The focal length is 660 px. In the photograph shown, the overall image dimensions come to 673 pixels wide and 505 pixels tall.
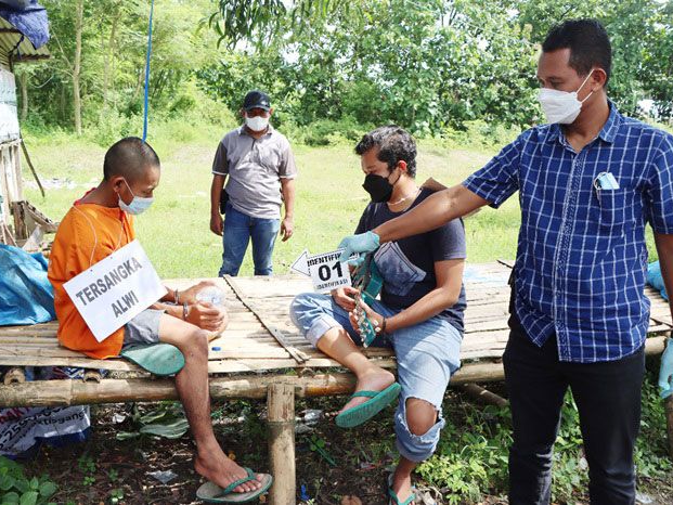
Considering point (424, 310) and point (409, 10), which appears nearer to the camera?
point (424, 310)

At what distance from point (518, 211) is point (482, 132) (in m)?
6.74

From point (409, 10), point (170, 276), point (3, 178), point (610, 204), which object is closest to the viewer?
point (610, 204)

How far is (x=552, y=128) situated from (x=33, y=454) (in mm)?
3136

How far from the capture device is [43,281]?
3.61 m

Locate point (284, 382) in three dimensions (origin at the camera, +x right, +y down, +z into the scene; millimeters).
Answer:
(-258, 642, 3288)

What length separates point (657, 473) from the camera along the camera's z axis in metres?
3.87

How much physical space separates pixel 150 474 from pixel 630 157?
9.37ft

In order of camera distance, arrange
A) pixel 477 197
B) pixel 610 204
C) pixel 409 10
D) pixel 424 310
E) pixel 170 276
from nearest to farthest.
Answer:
pixel 610 204
pixel 477 197
pixel 424 310
pixel 170 276
pixel 409 10

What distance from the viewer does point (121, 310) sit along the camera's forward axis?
3113 mm

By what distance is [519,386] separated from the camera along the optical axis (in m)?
2.65

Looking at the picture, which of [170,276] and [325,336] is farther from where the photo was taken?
[170,276]

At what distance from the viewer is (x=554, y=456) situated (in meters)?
3.83

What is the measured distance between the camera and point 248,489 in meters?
3.06

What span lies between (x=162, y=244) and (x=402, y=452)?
5.53 metres

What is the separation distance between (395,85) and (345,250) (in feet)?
49.6

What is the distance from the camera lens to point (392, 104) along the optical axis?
17507mm

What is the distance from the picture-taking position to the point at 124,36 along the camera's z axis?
17035 mm

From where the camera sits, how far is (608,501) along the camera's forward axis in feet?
8.02

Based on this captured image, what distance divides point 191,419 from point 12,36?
822 centimetres

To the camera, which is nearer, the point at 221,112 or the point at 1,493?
the point at 1,493

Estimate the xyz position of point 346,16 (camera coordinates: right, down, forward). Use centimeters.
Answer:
(8, -202, 569)

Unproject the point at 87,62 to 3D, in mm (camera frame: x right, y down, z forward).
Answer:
(-6581, -5020, 17441)
